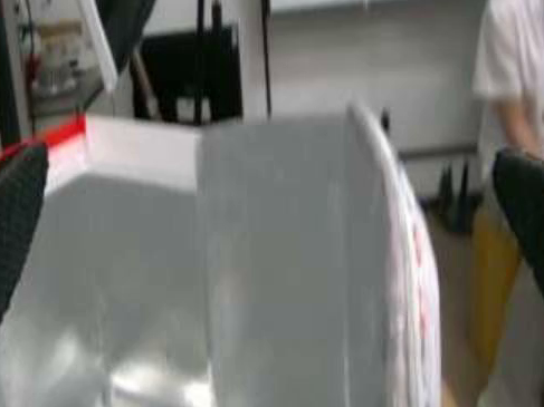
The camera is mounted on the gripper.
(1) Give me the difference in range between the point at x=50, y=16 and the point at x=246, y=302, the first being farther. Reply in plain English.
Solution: 1.69 meters behind.
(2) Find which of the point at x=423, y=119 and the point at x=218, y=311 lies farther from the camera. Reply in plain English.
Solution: The more distant is the point at x=423, y=119.
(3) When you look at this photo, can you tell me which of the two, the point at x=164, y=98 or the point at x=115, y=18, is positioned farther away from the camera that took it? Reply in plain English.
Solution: The point at x=164, y=98, it's more distant.
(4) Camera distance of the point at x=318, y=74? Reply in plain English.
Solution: Depth: 2.80 meters.
